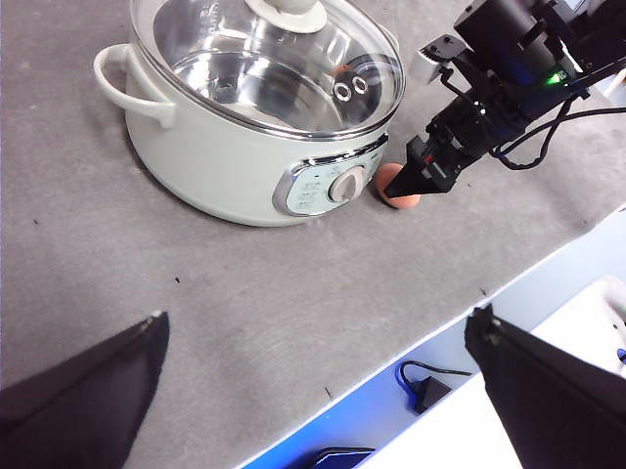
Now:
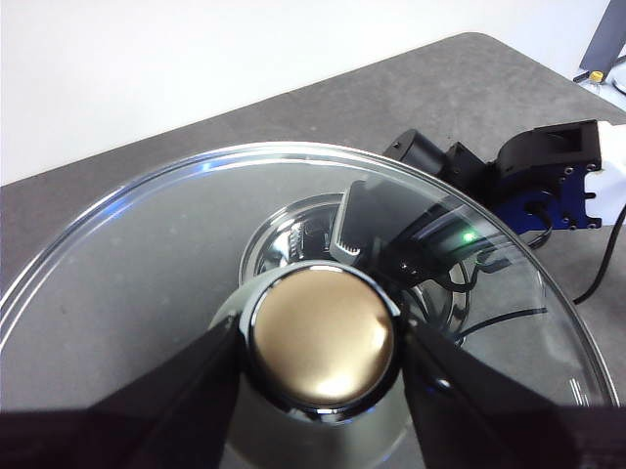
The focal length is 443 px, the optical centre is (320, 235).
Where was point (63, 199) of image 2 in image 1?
out of view
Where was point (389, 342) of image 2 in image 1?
moved
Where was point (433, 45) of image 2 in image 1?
out of view
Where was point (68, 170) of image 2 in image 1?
out of view
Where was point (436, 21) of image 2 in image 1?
out of view
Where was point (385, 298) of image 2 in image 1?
moved
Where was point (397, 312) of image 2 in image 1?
moved
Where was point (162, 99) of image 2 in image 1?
out of view
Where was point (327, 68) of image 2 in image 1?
out of view
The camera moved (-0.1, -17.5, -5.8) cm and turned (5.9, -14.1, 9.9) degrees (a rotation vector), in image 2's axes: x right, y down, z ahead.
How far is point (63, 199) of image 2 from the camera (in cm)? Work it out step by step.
Same point in image 1: out of view, so can't triangulate
Estimated depth ≈ 70.3 cm
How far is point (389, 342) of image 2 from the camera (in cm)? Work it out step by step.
Same point in image 1: it moved, so can't triangulate
Estimated depth ≈ 11.2 cm
